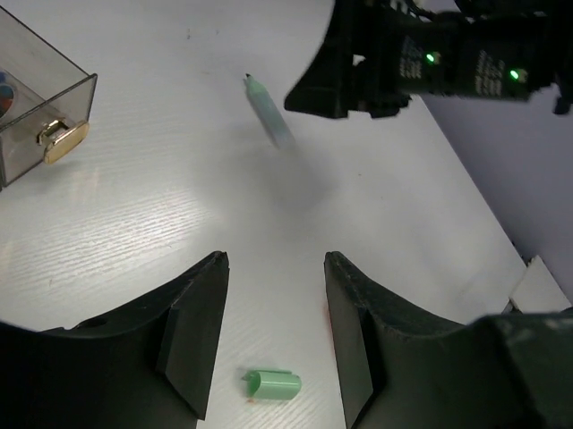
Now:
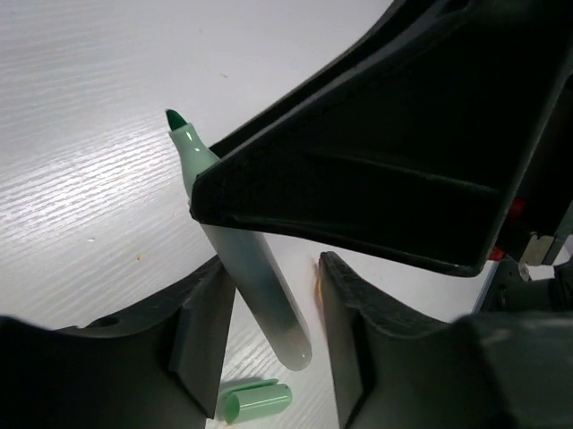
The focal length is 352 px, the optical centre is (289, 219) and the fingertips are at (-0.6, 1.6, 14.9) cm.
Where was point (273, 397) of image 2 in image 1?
[287, 381]
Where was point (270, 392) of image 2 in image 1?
[285, 378]
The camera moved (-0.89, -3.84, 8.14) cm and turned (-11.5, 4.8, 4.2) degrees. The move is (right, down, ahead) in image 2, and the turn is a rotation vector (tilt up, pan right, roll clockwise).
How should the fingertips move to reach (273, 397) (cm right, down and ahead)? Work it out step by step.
Same point in image 1: (287, 381)
Lens distortion: small
With the camera's turn undone = (287, 381) rotated by (11.5, -4.8, -4.2) degrees = (267, 303)
Shift in y = 303 - 397 = -94 px
Pixels from centre = 303 - 219 = 84 px
Depth = (focal length * move down - pixels from centre * move ahead) / shift = (352 * (-3.84) - 84 * 8.14) / (-94) = (-1351.68 - 683.76) / (-94) = -2035.44 / (-94) = 21.7 cm
Right of the camera = (x - centre x) * depth / focal length = (273 - 289) * 21.7 / 352 = -1.0 cm
Down from the camera = (y - centre y) * depth / focal length = (397 - 219) * 21.7 / 352 = 11.0 cm
From the fingertips = (right, down, depth) - fingertips = (-1.0, 11.0, 21.7) - (-0.6, 1.6, 14.9) = (-0.4, 9.4, 6.8) cm
Between the fingers? no
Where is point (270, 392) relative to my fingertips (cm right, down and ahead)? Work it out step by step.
Same point in image 1: (285, 378)
Lens distortion: small
With the camera's turn undone = (285, 378) rotated by (11.5, -4.8, -4.2) degrees = (265, 300)
Shift in y = 300 - 392 = -92 px
Pixels from centre = 300 - 219 = 81 px
Depth = (focal length * move down - pixels from centre * move ahead) / shift = (352 * (-3.84) - 81 * 8.14) / (-92) = (-1351.68 - 659.34) / (-92) = -2011.02 / (-92) = 21.9 cm
Right of the camera ≈ -1.1 cm
Down from the camera ≈ 10.9 cm
From the fingertips = (right, down, depth) - fingertips = (-1.1, 10.9, 21.9) - (-0.6, 1.6, 14.9) = (-0.5, 9.3, 7.0) cm
Between the fingers? no
